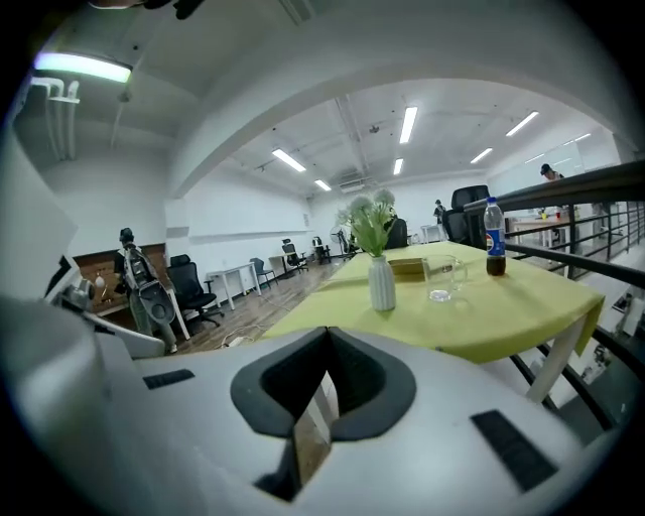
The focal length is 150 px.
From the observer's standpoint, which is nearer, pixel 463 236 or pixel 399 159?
pixel 463 236

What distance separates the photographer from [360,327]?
0.289 metres

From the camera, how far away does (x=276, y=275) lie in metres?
4.405

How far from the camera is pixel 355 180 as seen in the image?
5579 mm

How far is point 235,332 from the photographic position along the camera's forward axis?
5.492 feet

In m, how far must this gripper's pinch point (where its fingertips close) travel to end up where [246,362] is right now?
0.060

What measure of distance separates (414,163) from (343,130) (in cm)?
339.8

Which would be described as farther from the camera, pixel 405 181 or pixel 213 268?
pixel 405 181

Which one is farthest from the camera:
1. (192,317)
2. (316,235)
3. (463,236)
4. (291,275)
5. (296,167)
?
(316,235)

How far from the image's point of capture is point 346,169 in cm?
514.7

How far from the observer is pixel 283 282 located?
155.69 inches

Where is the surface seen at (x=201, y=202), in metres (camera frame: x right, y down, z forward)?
(-2.509, -1.017, 2.458)

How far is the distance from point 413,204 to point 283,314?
555.0 centimetres

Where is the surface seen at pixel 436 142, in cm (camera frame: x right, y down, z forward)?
(351.5, -349.0, 352.2)

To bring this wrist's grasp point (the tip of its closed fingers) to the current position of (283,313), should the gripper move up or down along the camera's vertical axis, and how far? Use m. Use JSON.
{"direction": "down", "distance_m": 0.846}

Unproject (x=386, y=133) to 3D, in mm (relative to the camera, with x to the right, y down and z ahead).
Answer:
(1673, -3294, 3390)

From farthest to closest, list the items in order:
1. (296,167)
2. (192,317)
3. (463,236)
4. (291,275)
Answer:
(291,275) → (296,167) → (192,317) → (463,236)

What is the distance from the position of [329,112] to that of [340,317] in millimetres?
3616

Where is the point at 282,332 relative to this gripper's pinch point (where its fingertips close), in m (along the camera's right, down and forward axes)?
(-0.090, 0.126, 0.205)

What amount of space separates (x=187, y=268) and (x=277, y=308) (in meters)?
1.674

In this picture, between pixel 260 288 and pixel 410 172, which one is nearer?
pixel 260 288

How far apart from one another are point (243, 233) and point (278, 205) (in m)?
1.840

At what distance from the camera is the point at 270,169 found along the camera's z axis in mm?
3979

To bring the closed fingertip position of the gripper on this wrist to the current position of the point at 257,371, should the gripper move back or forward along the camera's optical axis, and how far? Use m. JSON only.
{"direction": "back", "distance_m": 0.057}

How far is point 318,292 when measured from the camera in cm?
54.1

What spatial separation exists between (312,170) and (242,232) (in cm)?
313.6

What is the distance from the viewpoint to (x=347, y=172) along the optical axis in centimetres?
539.7
